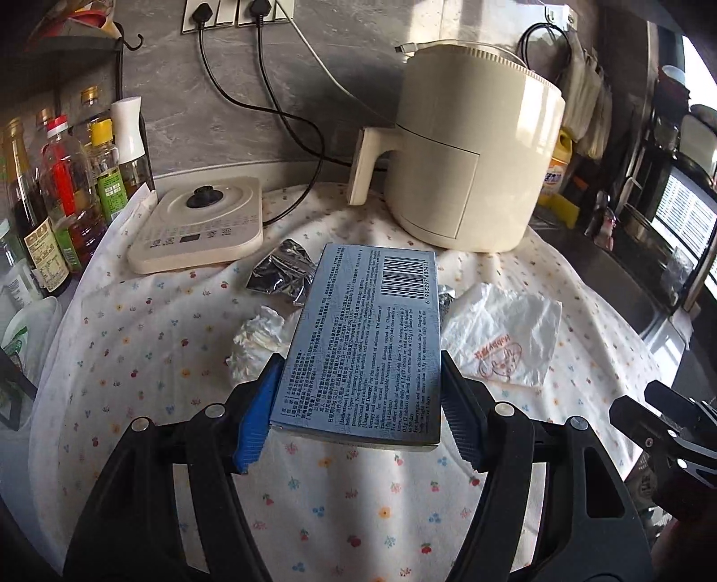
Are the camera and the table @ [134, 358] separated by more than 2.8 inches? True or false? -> true
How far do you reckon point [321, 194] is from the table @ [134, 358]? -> 13.2 inches
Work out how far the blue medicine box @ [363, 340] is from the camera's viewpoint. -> 4.4 inches
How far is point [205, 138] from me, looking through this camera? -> 14.0 inches
